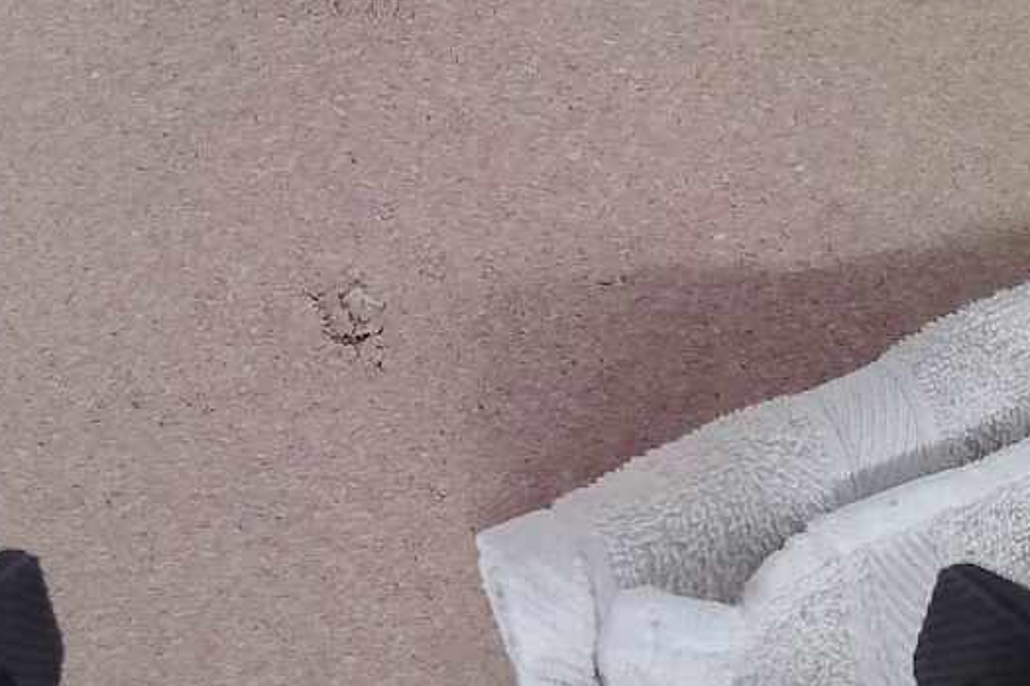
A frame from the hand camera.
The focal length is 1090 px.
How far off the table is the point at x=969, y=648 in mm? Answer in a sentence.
Its height is 138 mm.

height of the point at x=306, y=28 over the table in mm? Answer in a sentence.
Its height is 0 mm.

